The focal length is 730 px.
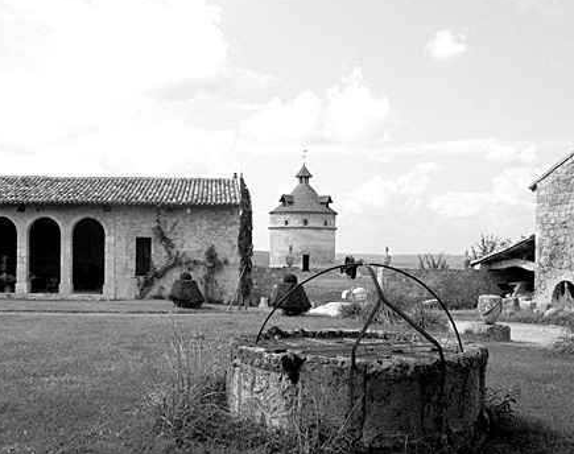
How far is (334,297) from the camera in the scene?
29184 millimetres

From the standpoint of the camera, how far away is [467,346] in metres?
7.05

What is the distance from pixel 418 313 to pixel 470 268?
12.6 metres

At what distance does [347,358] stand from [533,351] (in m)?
7.57

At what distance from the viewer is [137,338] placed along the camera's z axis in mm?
12624

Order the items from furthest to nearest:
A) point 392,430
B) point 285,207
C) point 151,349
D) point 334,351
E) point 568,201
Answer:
point 285,207 > point 568,201 > point 151,349 > point 334,351 > point 392,430

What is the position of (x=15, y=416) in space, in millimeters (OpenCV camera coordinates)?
(-2507, 1745, 6497)

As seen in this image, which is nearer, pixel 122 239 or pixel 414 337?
pixel 414 337

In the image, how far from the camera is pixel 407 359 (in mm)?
5745

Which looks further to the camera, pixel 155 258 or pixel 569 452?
pixel 155 258

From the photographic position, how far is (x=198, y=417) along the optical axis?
5945 millimetres

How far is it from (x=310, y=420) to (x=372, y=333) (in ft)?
10.0

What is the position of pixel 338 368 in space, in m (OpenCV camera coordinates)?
(0.38, 1.05, 5.32)

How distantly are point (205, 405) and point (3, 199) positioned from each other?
22.1 meters

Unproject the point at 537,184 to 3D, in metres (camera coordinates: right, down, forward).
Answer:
(8.68, -1.46, 25.75)

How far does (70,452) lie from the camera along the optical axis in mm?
5483

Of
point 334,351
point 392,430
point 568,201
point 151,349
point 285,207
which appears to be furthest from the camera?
point 285,207

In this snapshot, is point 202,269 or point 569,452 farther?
point 202,269

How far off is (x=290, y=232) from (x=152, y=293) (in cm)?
2390

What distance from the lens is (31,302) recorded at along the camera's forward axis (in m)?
23.2

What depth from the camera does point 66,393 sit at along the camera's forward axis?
7.49m

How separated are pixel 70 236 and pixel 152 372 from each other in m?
19.1

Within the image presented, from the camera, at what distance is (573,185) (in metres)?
24.1
